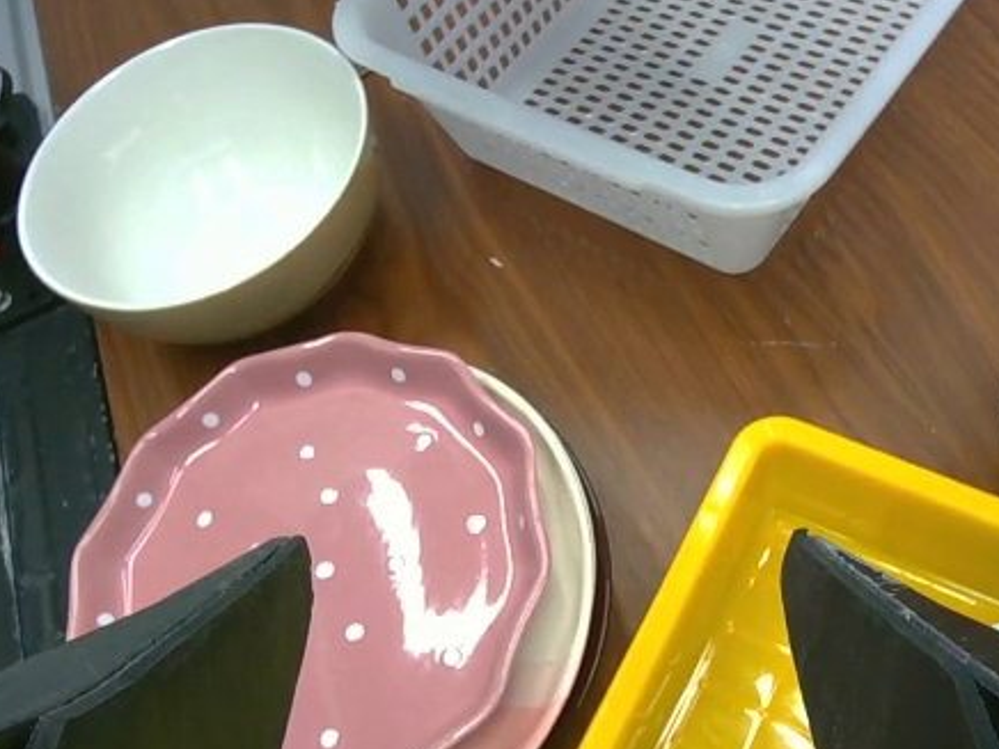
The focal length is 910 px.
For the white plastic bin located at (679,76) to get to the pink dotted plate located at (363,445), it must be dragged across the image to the left.
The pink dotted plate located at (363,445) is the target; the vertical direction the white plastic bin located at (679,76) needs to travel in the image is down.
